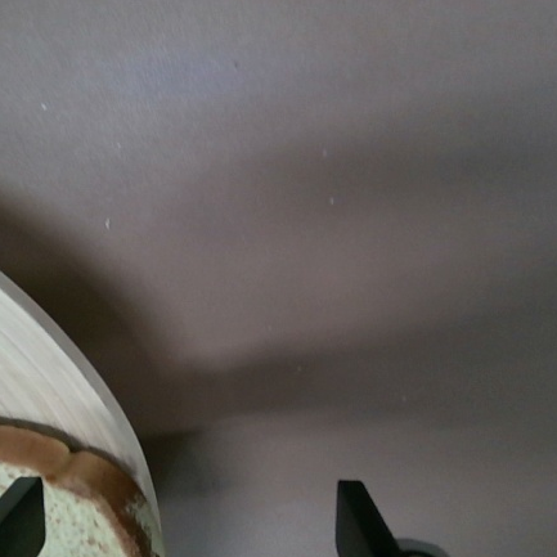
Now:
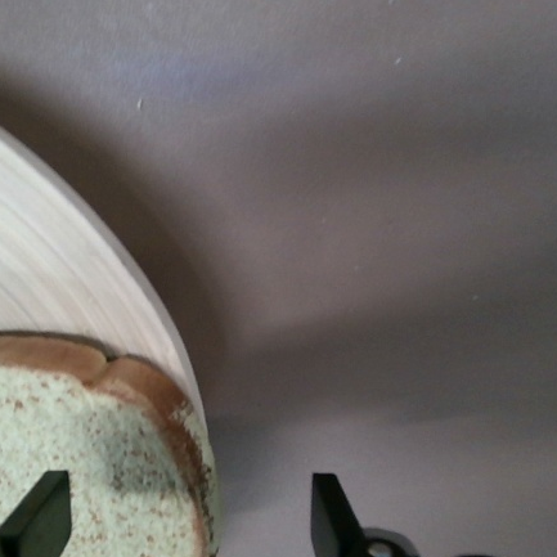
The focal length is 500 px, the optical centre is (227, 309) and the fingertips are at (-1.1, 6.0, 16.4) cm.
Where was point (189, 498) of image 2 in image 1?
out of view
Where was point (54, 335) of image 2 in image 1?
[24, 423]
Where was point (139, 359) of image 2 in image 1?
[98, 453]
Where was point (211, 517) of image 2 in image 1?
out of view
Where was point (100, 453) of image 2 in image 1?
[60, 539]
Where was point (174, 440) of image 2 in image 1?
[124, 533]
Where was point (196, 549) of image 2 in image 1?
out of view
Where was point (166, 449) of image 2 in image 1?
[117, 541]
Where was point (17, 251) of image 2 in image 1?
out of view
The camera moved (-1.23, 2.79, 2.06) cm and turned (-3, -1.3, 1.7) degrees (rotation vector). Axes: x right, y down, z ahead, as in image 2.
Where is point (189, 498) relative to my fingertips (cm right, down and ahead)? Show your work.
Same point in image 1: out of view, so can't triangulate
Depth by eye ≈ 15.5 cm
Right of the camera = (x - centre x) × depth / focal length = (189 - 227) × 15.5 / 500 = -1.2 cm
Down from the camera = (y - centre y) × depth / focal length = (498 - 309) × 15.5 / 500 = 5.9 cm
From the fingertips = (right, down, depth) - fingertips = (-1.2, 5.9, 15.5) - (-1.1, 6.0, 16.4) = (-0.1, -0.1, -0.9) cm
Is that point where the fingertips would close? yes
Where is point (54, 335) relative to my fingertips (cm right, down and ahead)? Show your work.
Same point in image 1: (24, 423)
Lens distortion: small
Without the rotation = (24, 423) rotated by (3, 1.3, -1.7) degrees = (42, 401)
Parallax in y = 401 - 335 = 66 px
Pixels from centre = 401 - 309 = 92 px
Depth = (focal length × move down - pixels from centre × move ahead) / parallax = (500 × 2.79 - 92 × 2.06) / 66 = (1395 - 189.52) / 66 = 1205.48 / 66 = 18.3 cm
Right of the camera = (x - centre x) × depth / focal length = (54 - 227) × 18.3 / 500 = -6.3 cm
Down from the camera = (y - centre y) × depth / focal length = (335 - 309) × 18.3 / 500 = 1.0 cm
From the fingertips = (right, down, depth) - fingertips = (-6.3, 1.0, 18.3) - (-1.1, 6.0, 16.4) = (-5.2, -5.0, 1.9) cm
Is that point where the fingertips would close? no
